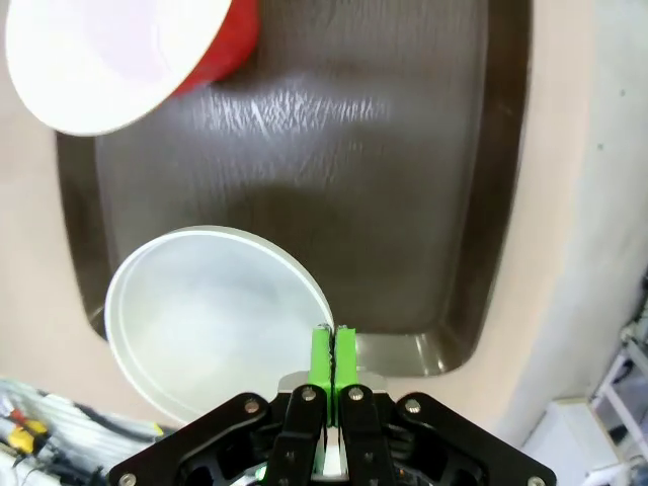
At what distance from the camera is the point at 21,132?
20.5 centimetres

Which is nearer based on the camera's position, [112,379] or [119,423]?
[112,379]

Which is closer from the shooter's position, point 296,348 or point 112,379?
point 296,348

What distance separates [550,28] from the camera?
172 mm

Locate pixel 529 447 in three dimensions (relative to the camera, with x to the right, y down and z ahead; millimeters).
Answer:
(1142, 1120, 1673)

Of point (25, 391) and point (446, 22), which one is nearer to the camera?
point (446, 22)

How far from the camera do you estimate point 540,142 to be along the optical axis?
0.665 feet

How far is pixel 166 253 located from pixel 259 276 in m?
0.048

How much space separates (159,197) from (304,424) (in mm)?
190

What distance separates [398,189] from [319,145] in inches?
2.16

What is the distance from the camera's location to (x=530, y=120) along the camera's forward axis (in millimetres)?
198

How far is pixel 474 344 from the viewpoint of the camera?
232mm

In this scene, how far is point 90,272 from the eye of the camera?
229 millimetres

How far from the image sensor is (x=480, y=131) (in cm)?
20.2

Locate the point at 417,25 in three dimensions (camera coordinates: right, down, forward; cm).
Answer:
(5.1, -12.9, 17.9)

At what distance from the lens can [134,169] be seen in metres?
0.217

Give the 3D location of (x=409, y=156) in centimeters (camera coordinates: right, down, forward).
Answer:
(4.8, -5.6, 21.1)

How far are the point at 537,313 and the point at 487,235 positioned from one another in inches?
3.79

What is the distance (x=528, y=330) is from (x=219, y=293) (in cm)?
23.3

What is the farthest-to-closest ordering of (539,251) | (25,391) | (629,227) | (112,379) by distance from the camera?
(629,227) > (25,391) > (112,379) > (539,251)

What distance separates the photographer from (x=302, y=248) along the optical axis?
0.777 feet

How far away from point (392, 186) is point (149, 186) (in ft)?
0.517

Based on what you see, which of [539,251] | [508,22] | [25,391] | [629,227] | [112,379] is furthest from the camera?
[629,227]
